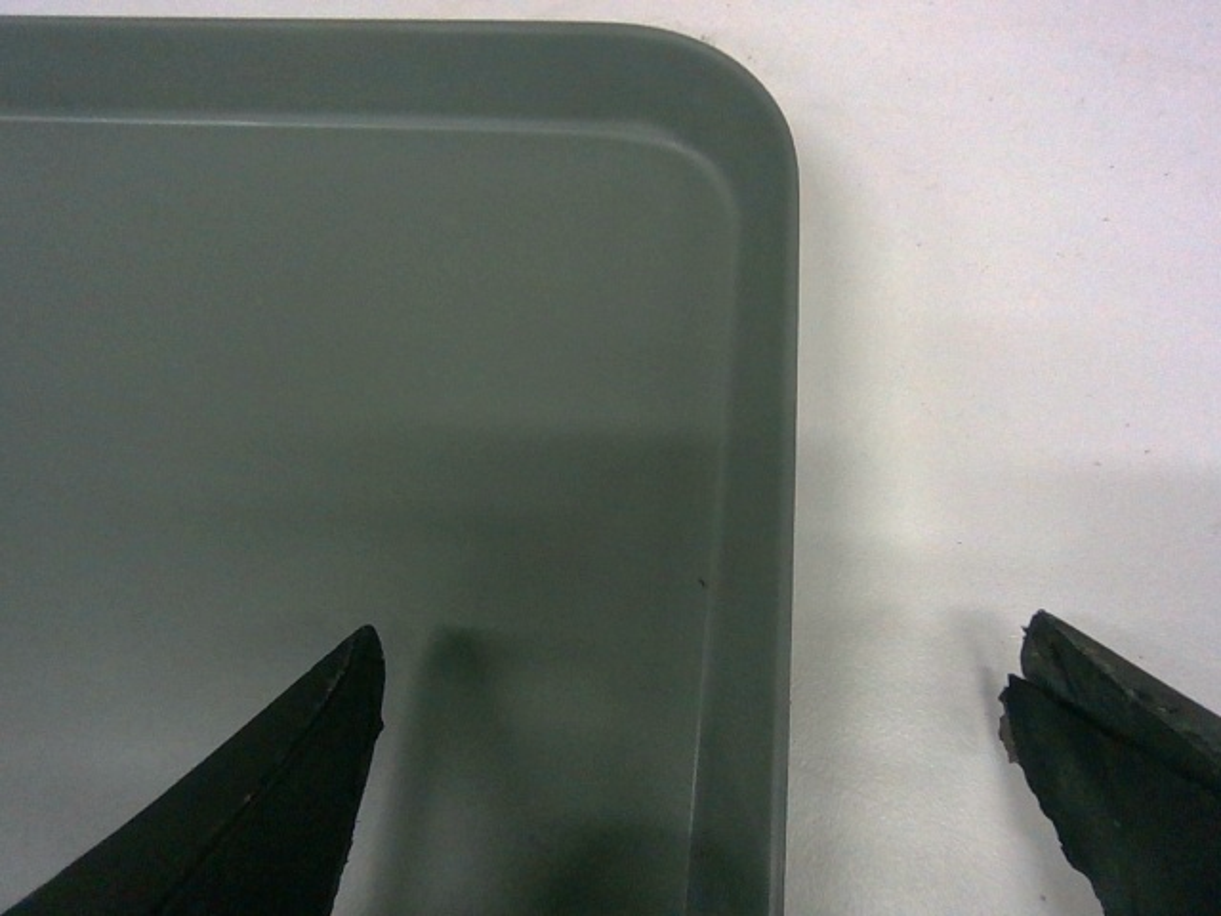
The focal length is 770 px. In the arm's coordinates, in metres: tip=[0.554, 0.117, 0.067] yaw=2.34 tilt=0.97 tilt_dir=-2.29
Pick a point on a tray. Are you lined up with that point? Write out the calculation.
Tray: at (380, 344)
Going straight down, the gripper lands at: (694, 656)
Error right in the picture: about -0.053 m
Error up in the picture: about 0.053 m
Picture right, in the arm's axes = (cos(yaw), sin(yaw)) = (cos(2.34), sin(2.34)) = (-0.696, 0.718)
Picture up, in the arm's axes = (-sin(yaw), cos(yaw)) = (-0.718, -0.696)
Move = error right * picture right + error up * picture up = -0.053 * (-0.696, 0.718) + 0.053 * (-0.718, -0.696) = (-0.001, -0.075) m
New position = tip + move = (0.554, 0.117) + (-0.001, -0.075) = (0.553, 0.042) m
Length of the move = sqrt((-0.001)^2 + (-0.075)^2) = 0.075 m
Lined up (within 0.02 m)? 0.075 >= 0.02, so no
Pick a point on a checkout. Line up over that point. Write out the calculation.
Checkout: at (993, 289)
Going straight down, the gripper lands at: (694, 656)
Error right in the picture: about 0.053 m
Error up in the picture: about 0.065 m
Picture right, in the arm's axes = (cos(yaw), sin(yaw)) = (cos(2.34), sin(2.34)) = (-0.696, 0.718)
Picture up, in the arm's axes = (-sin(yaw), cos(yaw)) = (-0.718, -0.696)
Move = error right * picture right + error up * picture up = 0.053 * (-0.696, 0.718) + 0.065 * (-0.718, -0.696) = (-0.084, -0.007) m
New position = tip + move = (0.554, 0.117) + (-0.084, -0.007) = (0.470, 0.110) m
Length of the move = sqrt((-0.084)^2 + (-0.007)^2) = 0.084 m
Lined up before the move (within 0.02 m)? 0.084 >= 0.02, so no
